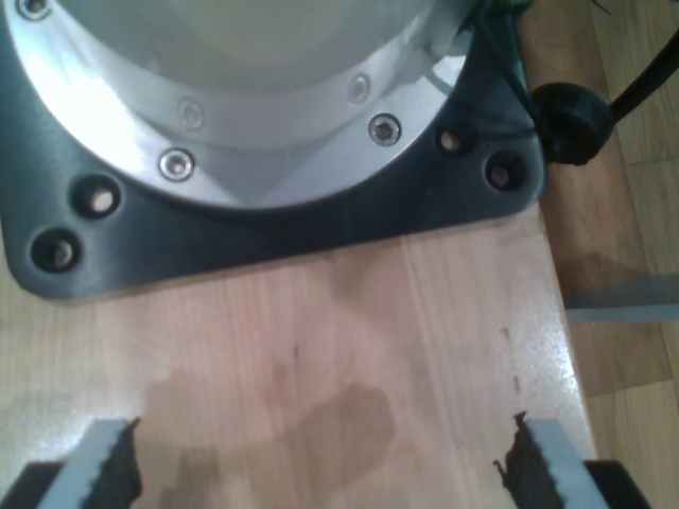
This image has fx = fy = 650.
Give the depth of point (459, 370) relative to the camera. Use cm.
18.5cm
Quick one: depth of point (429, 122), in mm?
164mm
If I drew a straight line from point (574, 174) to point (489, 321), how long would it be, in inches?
35.1in
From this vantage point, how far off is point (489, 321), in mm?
187mm
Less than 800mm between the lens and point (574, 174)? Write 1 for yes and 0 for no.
0
